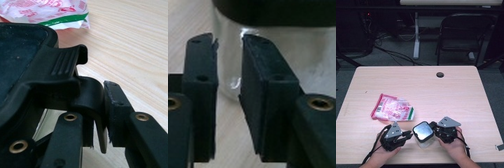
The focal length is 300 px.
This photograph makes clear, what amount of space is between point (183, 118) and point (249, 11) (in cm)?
4.9

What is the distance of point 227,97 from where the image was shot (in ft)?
0.536

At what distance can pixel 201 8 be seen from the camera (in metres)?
0.194

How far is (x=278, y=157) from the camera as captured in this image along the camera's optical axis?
3.45 inches

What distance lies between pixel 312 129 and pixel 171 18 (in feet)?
0.473

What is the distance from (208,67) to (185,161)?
0.117 feet

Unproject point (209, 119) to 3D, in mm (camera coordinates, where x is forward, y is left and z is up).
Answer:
(81, 12, -10)

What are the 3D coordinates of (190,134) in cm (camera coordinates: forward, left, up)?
(6.6, 1.4, -1.1)

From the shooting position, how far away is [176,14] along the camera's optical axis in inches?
7.43

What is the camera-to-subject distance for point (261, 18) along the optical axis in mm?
104

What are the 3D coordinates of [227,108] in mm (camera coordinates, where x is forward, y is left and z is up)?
(161, 14, -13)

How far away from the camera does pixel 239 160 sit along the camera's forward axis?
149mm

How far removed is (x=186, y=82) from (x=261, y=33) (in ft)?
0.136

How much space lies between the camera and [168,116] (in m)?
0.069

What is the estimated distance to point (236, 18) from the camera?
105 millimetres

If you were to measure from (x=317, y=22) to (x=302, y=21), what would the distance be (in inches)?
0.41

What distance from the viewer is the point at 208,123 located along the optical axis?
81mm
